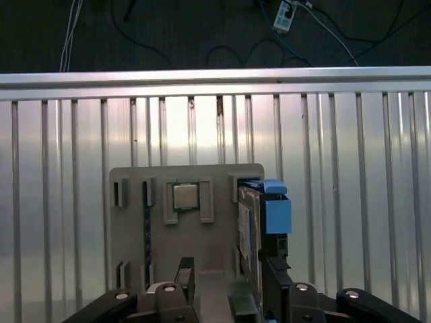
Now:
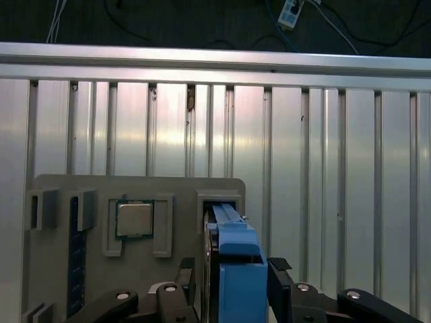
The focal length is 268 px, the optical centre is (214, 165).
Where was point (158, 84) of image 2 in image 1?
[195, 97]
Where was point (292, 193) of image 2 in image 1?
[298, 172]
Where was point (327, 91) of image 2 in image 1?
[320, 95]
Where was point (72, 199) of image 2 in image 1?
[143, 183]
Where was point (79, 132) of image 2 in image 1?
[138, 136]
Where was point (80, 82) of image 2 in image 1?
[137, 98]
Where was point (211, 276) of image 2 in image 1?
[259, 209]
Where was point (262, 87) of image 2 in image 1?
[271, 95]
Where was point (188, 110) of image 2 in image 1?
[218, 115]
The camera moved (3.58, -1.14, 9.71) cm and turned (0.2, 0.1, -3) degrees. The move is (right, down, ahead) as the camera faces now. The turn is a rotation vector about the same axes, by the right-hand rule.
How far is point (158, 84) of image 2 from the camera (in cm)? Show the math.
Same point in image 1: (195, 97)
Lens distortion: small
Without the rotation = (195, 97) rotated by (-0.2, -0.1, 3) degrees = (198, 97)
Parallax in x = 198 - 158 = 40 px
Pixels from centre = 198 - 214 = -16 px
Depth = (focal length × move right - pixels from centre × move ahead) / parallax = (268 × 3.58 - (-16) × 9.71) / 40 = (959.44 - (-155.36)) / 40 = 1114.8 / 40 = 27.9 cm
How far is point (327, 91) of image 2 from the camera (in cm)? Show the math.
Same point in image 1: (320, 95)
Lens distortion: small
Without the rotation = (320, 95) rotated by (-0.2, -0.1, 3) degrees = (323, 102)
Parallax in y = 102 - 91 = 11 px
Pixels from centre = 102 - 165 = -63 px
Depth = (focal length × move down - pixels from centre × move ahead) / parallax = (268 × (-1.14) - (-63) × 9.71) / 11 = (-305.52 - (-611.73)) / 11 = 306.21 / 11 = 27.8 cm
